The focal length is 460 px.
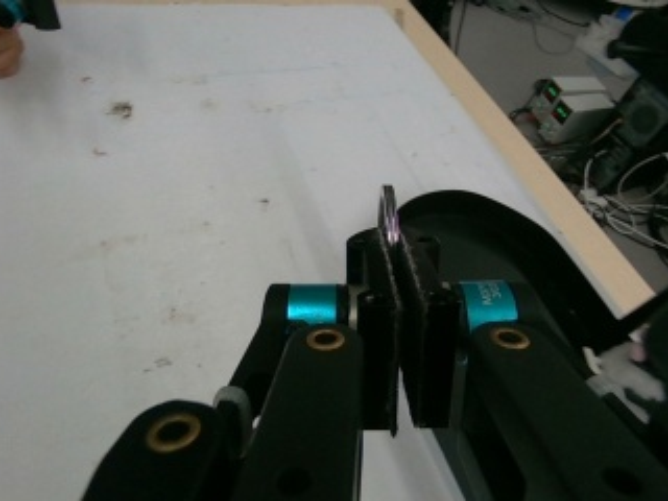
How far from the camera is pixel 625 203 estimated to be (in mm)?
1478

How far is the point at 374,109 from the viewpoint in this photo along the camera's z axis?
18.14 inches

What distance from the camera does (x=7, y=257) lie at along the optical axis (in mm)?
296

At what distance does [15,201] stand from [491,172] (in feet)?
1.30

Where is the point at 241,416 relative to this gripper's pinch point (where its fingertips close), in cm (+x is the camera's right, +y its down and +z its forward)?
(-2.5, 1.8, -4.5)

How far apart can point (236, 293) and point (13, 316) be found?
13.2 cm

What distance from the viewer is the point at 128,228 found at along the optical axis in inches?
12.82

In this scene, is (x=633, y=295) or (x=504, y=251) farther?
(x=633, y=295)

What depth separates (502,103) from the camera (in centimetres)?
177.1

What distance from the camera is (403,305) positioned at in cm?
8.7

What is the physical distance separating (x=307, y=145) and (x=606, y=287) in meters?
0.30

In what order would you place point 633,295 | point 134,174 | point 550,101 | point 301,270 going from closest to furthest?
point 301,270
point 134,174
point 633,295
point 550,101

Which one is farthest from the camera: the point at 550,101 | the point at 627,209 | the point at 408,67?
the point at 550,101

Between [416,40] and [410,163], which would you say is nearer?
[410,163]

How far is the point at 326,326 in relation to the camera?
73 millimetres

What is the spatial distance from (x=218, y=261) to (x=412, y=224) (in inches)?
6.15

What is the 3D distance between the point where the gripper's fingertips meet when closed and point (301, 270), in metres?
0.22

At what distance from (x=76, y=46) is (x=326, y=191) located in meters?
0.29

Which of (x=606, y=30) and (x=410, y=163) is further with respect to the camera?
(x=606, y=30)

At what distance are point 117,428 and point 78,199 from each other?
0.566ft

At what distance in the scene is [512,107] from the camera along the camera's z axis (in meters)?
1.76

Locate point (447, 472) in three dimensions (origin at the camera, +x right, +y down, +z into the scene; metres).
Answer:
(0.067, 0.131, 0.265)

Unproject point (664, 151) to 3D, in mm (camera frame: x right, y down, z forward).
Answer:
(1031, -309, 1383)

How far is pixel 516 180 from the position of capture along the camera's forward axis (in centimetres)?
43.4

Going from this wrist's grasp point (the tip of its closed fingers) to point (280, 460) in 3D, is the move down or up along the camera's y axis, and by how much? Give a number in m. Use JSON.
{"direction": "down", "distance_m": 0.016}

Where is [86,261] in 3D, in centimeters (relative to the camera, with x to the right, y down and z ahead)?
(-16.5, 0.8, 30.5)

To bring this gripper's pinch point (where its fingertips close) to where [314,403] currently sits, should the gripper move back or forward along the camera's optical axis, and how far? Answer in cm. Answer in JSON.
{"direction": "back", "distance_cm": 5.5}
